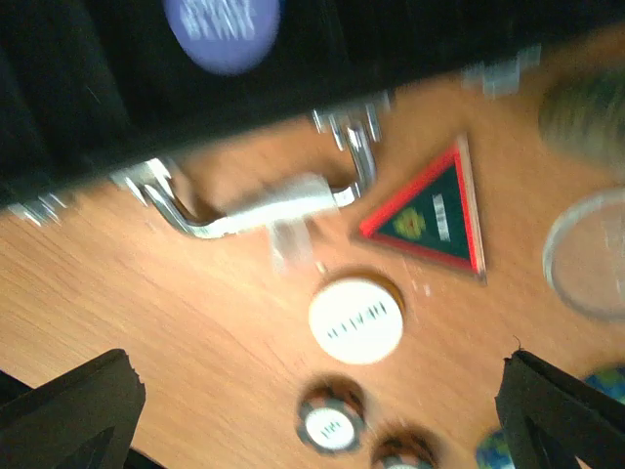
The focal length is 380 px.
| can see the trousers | nope |
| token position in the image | x=430, y=220 |
